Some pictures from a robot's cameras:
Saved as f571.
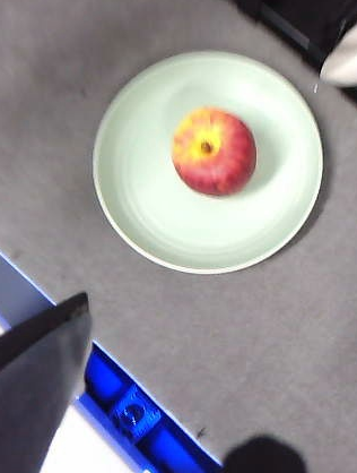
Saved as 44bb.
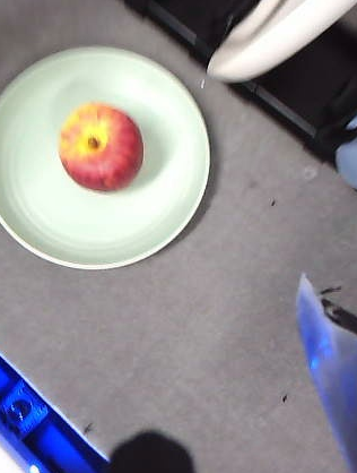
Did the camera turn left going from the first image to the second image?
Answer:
No
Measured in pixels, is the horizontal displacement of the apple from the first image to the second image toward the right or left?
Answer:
Left
